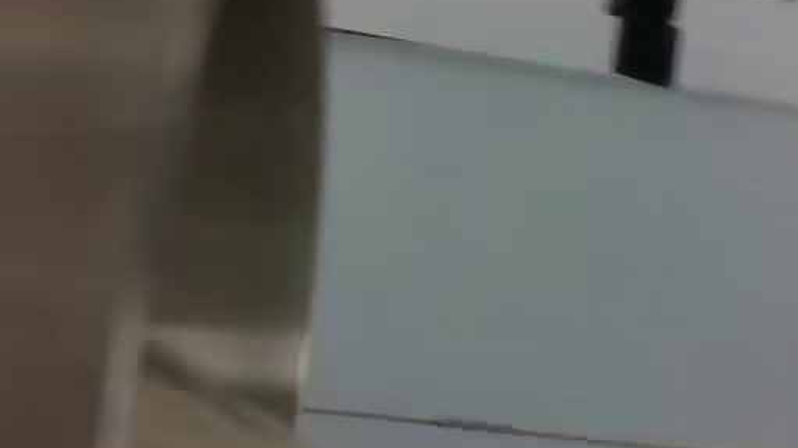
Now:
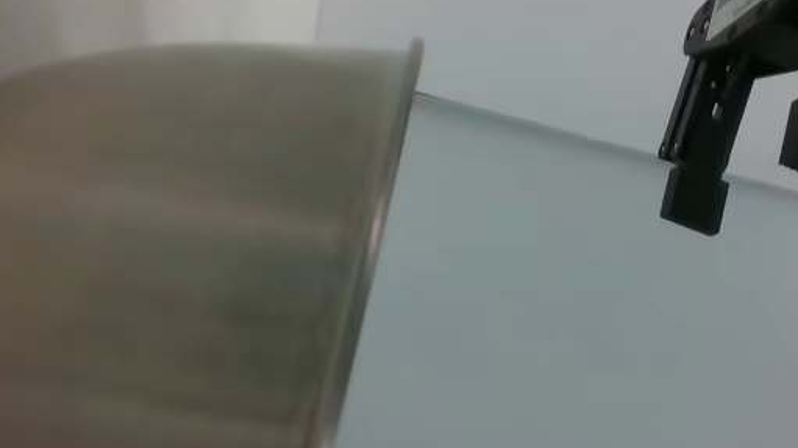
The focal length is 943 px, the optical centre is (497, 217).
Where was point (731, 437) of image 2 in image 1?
[735, 354]
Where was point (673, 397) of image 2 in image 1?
[674, 319]
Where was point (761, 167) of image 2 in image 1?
[749, 85]
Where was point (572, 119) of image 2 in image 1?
[551, 52]
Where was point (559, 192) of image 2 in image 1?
[543, 127]
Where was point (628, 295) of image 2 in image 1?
[621, 223]
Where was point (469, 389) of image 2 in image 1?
[463, 328]
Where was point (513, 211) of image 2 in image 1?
[496, 149]
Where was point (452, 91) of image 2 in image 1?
[425, 34]
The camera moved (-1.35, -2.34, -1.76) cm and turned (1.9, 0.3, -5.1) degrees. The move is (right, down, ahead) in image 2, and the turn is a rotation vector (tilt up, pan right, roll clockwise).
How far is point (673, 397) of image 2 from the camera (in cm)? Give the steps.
Match in image 1: (674, 319)
Lens distortion: small
With the camera's turn undone = (674, 319) rotated by (-1.9, -0.3, 5.1) degrees = (658, 366)
Disparity in y = 366 - 397 = -31 px
Pixels from centre = 366 - 217 = 149 px
Depth = (focal length * move down - pixels from centre * move ahead) / disparity = (943 * (-2.34) - 149 * (-1.76)) / (-31) = (-2206.62 - (-262.24)) / (-31) = -1944.38 / (-31) = 62.7 cm
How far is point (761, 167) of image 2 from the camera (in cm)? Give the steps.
Match in image 1: (749, 85)
Lens distortion: small
With the camera's turn undone = (749, 85) rotated by (-1.9, -0.3, 5.1) degrees = (752, 139)
Disparity in y = 139 - 167 = -28 px
Pixels from centre = 139 - 217 = -78 px
Depth = (focal length * move down - pixels from centre * move ahead) / disparity = (943 * (-2.34) - (-78) * (-1.76)) / (-28) = (-2206.62 - 137.28) / (-28) = -2343.9 / (-28) = 83.7 cm
